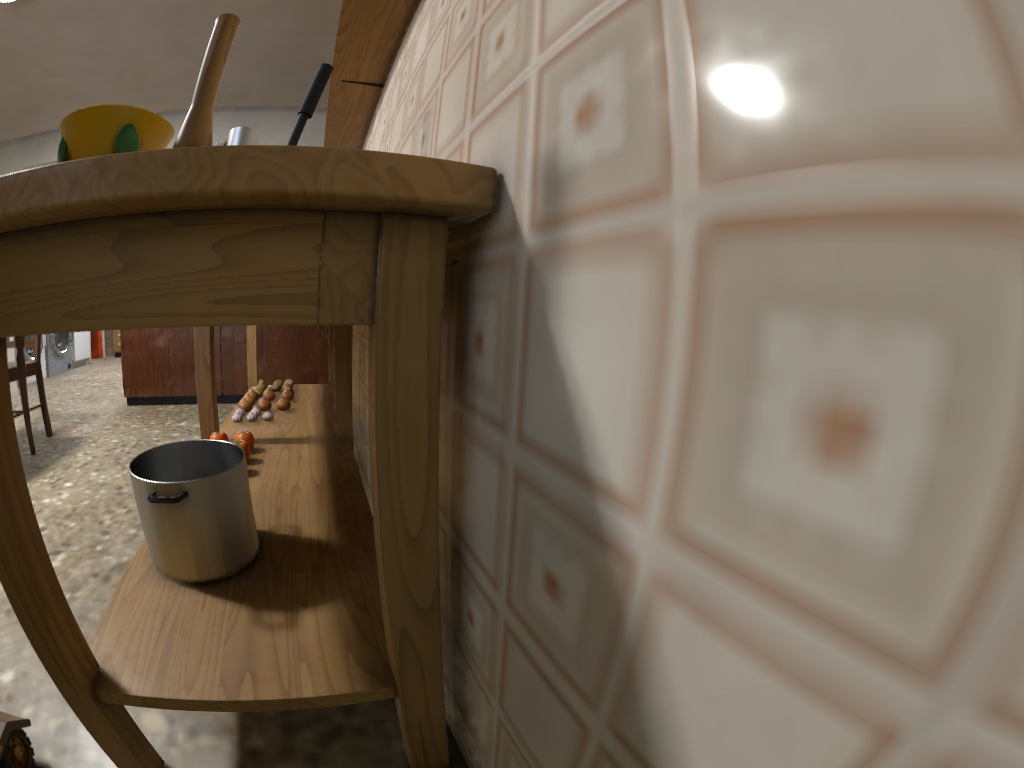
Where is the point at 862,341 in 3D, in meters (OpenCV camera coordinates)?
(0.105, -0.013, 0.098)

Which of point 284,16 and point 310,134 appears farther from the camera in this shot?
point 310,134

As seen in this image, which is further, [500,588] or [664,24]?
[500,588]

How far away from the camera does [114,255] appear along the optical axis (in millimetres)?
239

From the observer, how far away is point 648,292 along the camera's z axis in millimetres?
186

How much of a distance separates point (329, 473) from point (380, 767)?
0.78 metres

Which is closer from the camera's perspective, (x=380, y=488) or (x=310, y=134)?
(x=380, y=488)

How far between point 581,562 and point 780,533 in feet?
0.45

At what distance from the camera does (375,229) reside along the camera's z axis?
340mm

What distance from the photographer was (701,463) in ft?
0.52

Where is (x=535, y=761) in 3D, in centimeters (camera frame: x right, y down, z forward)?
(2.2, 35.3, 28.9)

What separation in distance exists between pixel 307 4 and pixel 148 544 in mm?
2581

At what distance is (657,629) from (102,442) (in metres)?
2.69

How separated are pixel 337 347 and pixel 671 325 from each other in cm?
132.5

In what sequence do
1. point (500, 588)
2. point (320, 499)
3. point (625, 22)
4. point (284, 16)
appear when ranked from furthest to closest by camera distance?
point (284, 16), point (320, 499), point (500, 588), point (625, 22)

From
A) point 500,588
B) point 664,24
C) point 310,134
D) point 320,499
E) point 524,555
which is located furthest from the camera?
point 310,134

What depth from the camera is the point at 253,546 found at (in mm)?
641

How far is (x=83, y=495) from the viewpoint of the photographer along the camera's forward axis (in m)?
1.03

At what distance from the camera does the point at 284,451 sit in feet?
3.97

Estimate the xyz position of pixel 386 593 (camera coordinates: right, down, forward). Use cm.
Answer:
(-13.0, 21.7, 39.3)

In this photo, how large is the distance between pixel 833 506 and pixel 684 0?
0.23 m

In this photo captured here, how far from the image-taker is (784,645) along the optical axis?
0.11 m

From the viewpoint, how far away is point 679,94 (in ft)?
0.50
